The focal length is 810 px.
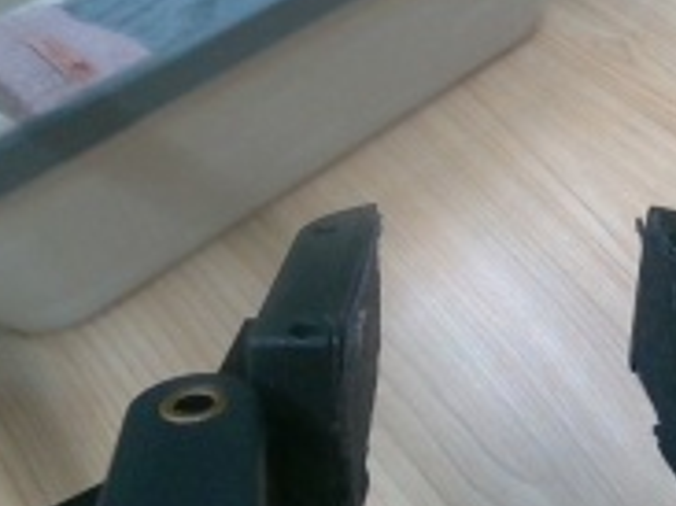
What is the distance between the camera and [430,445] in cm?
23.8

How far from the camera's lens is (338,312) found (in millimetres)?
78

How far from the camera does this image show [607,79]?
31.2 centimetres

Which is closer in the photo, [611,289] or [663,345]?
[663,345]

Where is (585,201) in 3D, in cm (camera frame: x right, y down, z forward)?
(8.9, -1.9, 28.0)

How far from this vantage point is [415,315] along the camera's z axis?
264 millimetres

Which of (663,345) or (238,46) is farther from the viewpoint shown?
(238,46)

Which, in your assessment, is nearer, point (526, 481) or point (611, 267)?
point (526, 481)

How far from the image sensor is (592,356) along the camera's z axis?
0.246 metres

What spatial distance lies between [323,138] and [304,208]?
0.027 metres

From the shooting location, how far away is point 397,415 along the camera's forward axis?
0.245 metres

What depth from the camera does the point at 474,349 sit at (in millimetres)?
253

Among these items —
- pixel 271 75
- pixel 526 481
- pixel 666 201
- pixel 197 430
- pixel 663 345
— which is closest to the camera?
pixel 197 430

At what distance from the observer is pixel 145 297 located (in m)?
0.285

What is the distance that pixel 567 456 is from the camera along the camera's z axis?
229mm

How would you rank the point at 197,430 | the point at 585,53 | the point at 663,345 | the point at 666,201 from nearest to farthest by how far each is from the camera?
the point at 197,430 < the point at 663,345 < the point at 666,201 < the point at 585,53

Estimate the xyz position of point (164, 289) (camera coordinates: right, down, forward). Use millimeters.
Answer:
(-59, 13, 285)

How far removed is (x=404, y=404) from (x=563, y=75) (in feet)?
0.507

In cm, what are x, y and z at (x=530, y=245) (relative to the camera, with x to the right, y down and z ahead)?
(6.7, -0.3, 27.2)

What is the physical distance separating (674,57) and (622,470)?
17.8 centimetres

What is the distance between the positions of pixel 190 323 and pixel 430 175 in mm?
100

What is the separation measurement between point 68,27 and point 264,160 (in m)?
0.093

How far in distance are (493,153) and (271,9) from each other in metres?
0.109
